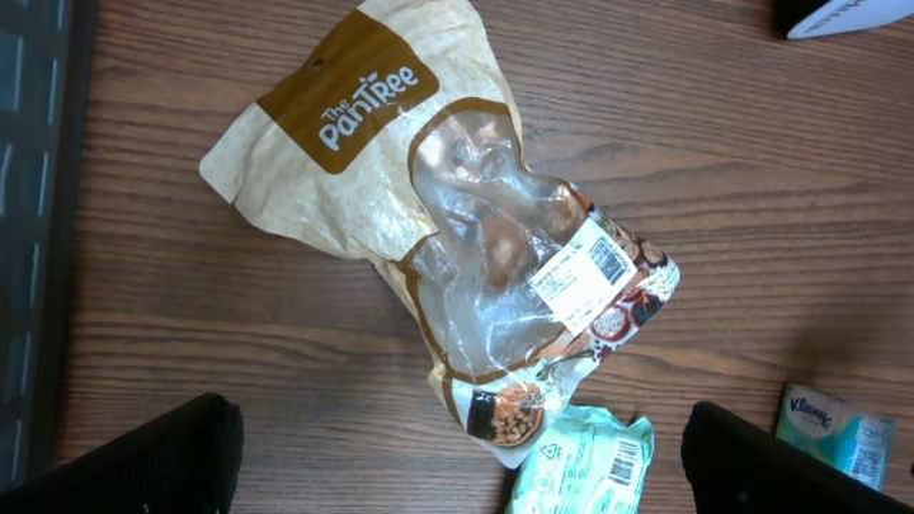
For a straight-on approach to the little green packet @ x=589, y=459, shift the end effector 73 mm to the right and 142 mm down.
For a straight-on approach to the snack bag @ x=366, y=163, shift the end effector 39 mm to the left and 21 mm up.
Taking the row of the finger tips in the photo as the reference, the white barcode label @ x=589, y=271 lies above it.
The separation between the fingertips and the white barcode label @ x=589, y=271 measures 155 mm.
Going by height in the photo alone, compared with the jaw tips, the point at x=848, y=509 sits lower.
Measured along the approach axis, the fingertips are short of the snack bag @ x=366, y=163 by 126 mm.
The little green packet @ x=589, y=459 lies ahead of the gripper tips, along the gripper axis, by 112 mm.
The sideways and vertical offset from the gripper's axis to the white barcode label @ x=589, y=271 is 66 mm to the right and 36 mm down.
